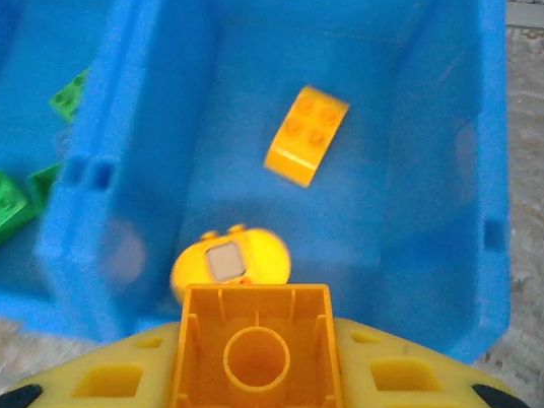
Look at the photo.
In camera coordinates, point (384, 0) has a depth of 241 millimetres.
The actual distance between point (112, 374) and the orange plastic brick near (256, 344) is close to 29 millimetres.
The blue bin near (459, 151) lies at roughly 172 millimetres from the camera.
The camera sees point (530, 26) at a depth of 306 millimetres.
